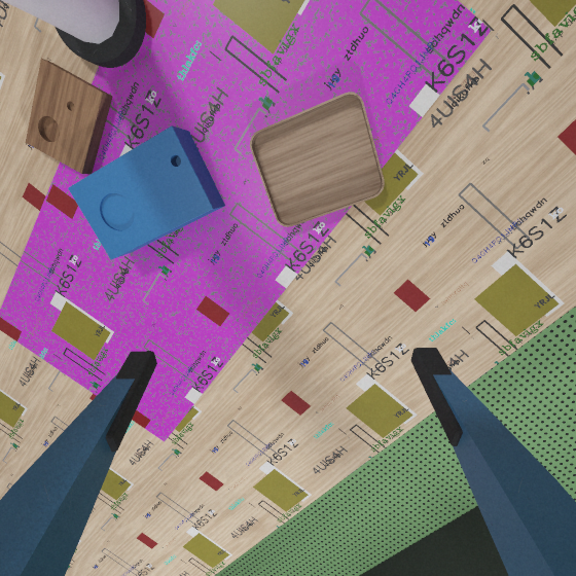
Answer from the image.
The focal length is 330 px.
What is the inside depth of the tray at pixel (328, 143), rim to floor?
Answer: 12 mm
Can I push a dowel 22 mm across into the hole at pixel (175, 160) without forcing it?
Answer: no
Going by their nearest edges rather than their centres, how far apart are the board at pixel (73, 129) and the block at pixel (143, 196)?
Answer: 13 mm
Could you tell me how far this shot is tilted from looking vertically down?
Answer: 20°
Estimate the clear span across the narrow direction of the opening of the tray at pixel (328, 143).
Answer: 96 mm
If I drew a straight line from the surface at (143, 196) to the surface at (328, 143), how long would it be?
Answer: 198 mm
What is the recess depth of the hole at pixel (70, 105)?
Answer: 4 mm
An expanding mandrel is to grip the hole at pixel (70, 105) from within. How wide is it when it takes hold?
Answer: 9 mm
